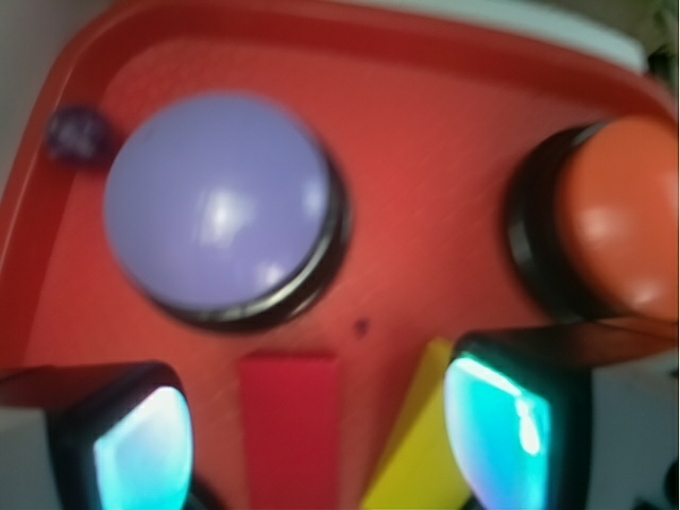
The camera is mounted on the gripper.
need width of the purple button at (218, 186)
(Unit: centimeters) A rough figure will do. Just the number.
7

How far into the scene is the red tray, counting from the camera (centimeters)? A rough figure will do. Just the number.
15

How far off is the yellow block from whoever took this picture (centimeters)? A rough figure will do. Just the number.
11

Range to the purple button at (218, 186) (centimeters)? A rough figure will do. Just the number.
10

